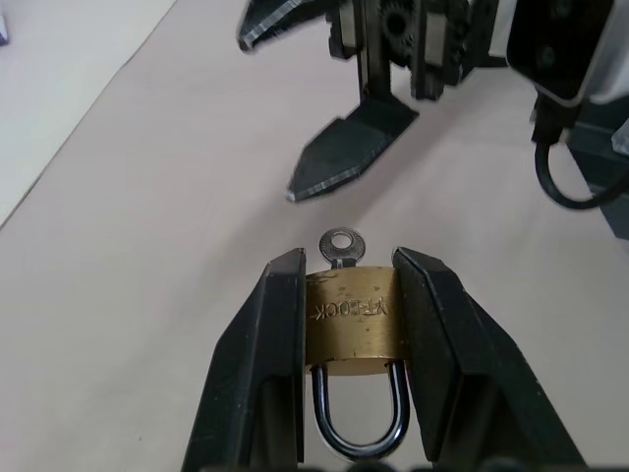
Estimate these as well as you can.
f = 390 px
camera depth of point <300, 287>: 7.9 cm
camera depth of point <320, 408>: 8.6 cm
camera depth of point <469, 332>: 6.5 cm
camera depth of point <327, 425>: 8.3 cm
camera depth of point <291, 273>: 8.3 cm
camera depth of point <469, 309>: 7.0 cm
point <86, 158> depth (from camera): 27.0 cm
